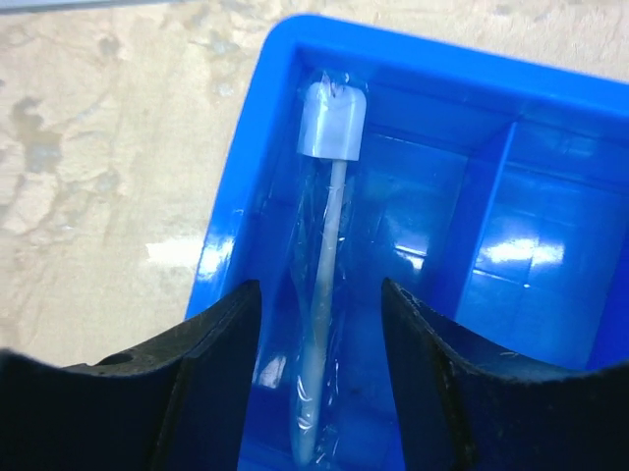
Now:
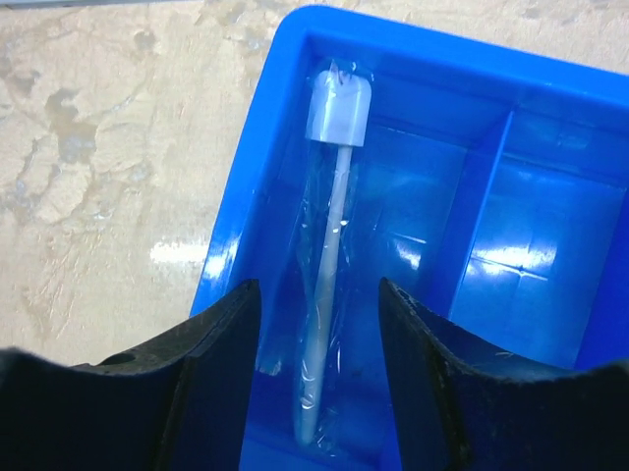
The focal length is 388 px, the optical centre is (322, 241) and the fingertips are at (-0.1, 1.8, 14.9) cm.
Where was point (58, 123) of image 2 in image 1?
[23, 132]
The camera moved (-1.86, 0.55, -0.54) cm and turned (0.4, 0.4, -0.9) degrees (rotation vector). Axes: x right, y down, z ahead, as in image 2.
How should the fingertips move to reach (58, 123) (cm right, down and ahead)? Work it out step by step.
Match in image 1: (23, 132)
Lens distortion: small
Without the rotation = (23, 132) rotated by (-0.4, -0.4, 0.9) degrees = (21, 130)
Parallax in x = 21 - 58 = -37 px
Pixels from centre = 21 - 322 = -301 px
Depth = (focal length * move right - pixels from centre * move ahead) / parallax = (388 * (-1.86) - (-301) * (-0.54)) / (-37) = (-721.68 - 162.54) / (-37) = -884.22 / (-37) = 23.9 cm
Right of the camera ~ -16.5 cm
Down from the camera ~ -7.4 cm
Offset = (right, down, depth) - fingertips = (-16.5, -7.4, 23.9) - (-0.1, 1.8, 14.9) = (-16.4, -9.2, 9.0) cm
If I closed now, would that point be between the fingertips? no
